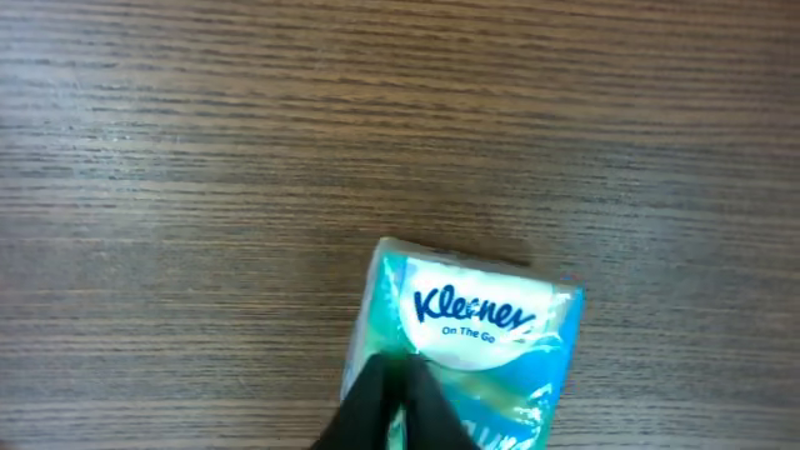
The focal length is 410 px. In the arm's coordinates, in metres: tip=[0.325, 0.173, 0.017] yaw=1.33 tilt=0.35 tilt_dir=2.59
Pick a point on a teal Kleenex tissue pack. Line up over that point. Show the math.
Teal Kleenex tissue pack: pixel (469, 344)
Spot straight below the gripper: (385, 330)
Offset right in the picture: about 0.018 m
Offset up in the picture: about 0.007 m, ignoring height (the point only appears below the landing spot because of the viewpoint)
Picture right, in the arm's axes = (cos(yaw), sin(yaw)) = (cos(1.33), sin(1.33)) = (0.238, 0.971)
Picture up, in the arm's axes = (-sin(yaw), cos(yaw)) = (-0.971, 0.238)
Move = offset right * picture right + offset up * picture up = 0.018 * (0.238, 0.971) + 0.007 * (-0.971, 0.238) = (-0.003, 0.019) m
Goal = tip + move = (0.325, 0.173) + (-0.003, 0.019) = (0.322, 0.192) m
Distance to move = sqrt((-0.003)^2 + 0.019^2) = 0.019 m
Lined up before the move (within 0.02 m)? 0.019 < 0.02, so yes
